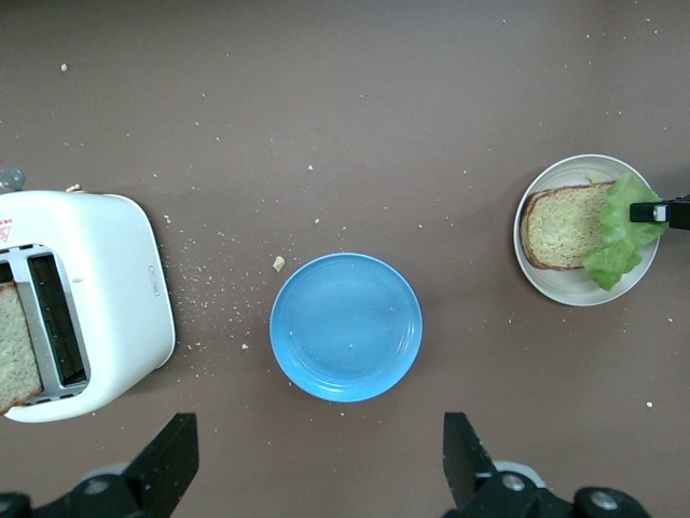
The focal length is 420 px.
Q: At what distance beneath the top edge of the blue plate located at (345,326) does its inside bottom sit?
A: About 17 mm
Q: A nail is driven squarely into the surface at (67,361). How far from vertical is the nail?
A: About 37 deg
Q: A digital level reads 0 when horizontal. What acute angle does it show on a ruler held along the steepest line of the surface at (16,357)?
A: About 85 deg
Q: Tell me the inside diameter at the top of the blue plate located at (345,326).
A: About 184 mm
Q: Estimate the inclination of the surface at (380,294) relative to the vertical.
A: About 78 deg
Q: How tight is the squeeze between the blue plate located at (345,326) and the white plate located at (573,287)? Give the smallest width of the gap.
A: About 145 mm
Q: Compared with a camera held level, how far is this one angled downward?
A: About 85 deg
